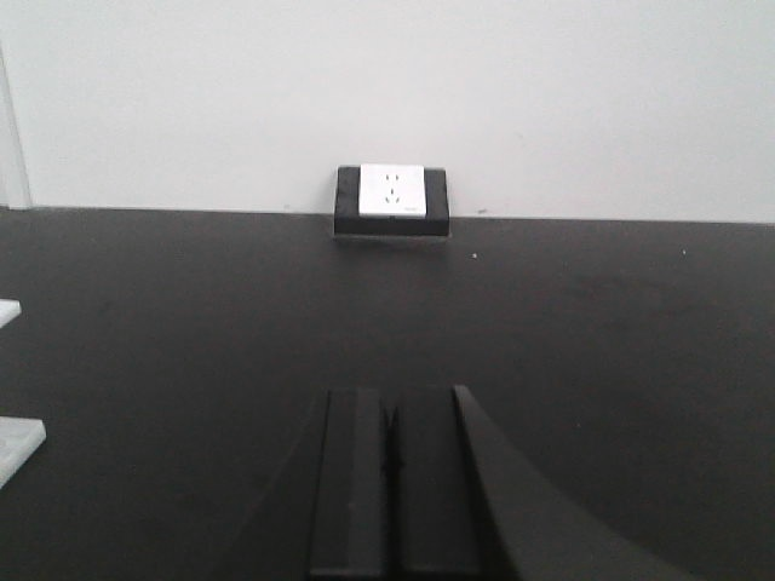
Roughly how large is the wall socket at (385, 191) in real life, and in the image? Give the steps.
Physical size: about 8.5 cm
Endpoints: (359, 191), (424, 191)
Size in the image = 424 - 359 = 65 px
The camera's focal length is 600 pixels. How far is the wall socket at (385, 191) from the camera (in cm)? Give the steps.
Depth = focal length * physical size / size in the image = 600 * 8.5 / 65 = 78.5 cm
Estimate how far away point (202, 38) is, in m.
0.750
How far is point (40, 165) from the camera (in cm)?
80.6
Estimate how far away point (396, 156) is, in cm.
81.6
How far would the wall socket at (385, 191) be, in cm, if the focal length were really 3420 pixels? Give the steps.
Depth = focal length * physical size / size in the image = 3420 * 8.5 / 65 = 447.2 cm
